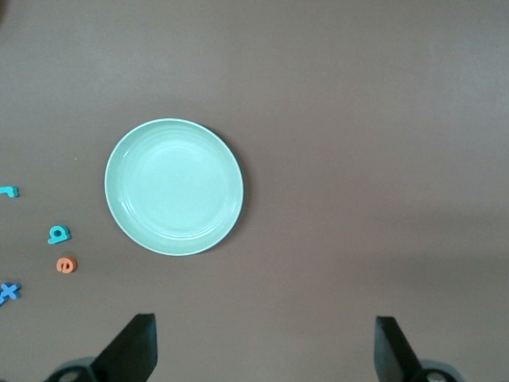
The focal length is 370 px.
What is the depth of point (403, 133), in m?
0.537
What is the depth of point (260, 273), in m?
0.576
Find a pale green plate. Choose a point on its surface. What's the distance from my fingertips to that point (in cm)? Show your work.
Where the fingertips would meet: pixel (269, 324), depth ≈ 16.4 cm
Pale green plate: pixel (172, 183), depth ≈ 54.8 cm
Forward = object depth - fingertip depth = 54.8 - 16.4 = 38.4 cm
Right of the fingertips ≈ -16.8 cm
Down from the fingertips ≈ -6.8 cm
Total distance = sqrt(forward^2 + right^2 + down^2) = sqrt(38.4^2 + (-16.8)^2 + (-6.8)^2) = 42.5 cm
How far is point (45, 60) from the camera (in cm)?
52.6
